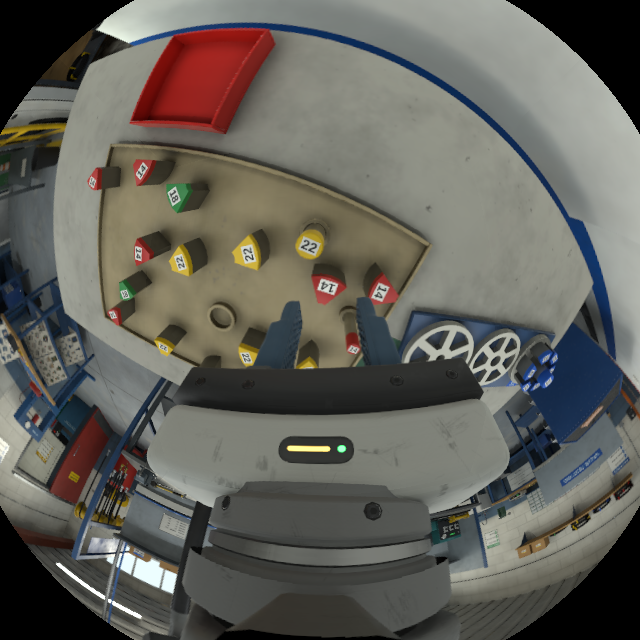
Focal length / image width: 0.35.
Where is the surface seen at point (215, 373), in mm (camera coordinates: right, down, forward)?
(-41, 21, 78)

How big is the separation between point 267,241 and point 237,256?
0.045 m

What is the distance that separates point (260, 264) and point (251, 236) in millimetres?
30

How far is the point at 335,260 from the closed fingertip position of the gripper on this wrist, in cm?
10.2

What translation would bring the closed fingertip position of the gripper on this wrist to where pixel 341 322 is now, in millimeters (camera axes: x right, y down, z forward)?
(20, 10, 110)

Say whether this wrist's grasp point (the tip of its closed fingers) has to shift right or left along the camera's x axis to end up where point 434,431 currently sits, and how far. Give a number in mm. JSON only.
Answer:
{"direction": "right", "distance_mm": 24}

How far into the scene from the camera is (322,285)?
0.212 metres

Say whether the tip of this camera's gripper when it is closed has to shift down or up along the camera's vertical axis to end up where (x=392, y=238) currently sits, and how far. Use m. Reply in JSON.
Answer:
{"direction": "up", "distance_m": 0.084}

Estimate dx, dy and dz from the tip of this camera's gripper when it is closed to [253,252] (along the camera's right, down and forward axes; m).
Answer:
(-0.069, -0.057, 0.033)

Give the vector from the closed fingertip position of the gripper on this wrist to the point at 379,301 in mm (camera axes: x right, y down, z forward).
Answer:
(53, -12, 54)

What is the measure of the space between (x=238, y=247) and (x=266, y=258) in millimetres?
42

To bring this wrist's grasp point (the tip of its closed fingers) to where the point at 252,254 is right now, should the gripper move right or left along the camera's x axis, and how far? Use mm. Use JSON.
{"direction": "left", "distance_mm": 70}

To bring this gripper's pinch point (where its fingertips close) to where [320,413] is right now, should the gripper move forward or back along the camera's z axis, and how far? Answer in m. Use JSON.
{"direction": "back", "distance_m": 0.101}

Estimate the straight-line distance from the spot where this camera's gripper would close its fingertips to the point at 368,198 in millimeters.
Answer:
141

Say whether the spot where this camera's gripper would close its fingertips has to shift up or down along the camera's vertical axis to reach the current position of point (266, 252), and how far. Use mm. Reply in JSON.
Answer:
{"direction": "up", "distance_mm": 65}

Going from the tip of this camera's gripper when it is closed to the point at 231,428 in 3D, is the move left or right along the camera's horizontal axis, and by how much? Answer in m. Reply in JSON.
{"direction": "left", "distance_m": 0.032}

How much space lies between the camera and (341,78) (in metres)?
0.137

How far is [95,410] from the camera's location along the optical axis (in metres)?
2.404

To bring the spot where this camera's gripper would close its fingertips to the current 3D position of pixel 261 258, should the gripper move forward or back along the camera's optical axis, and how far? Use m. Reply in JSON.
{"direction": "forward", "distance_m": 0.046}

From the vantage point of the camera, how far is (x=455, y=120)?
0.486 ft
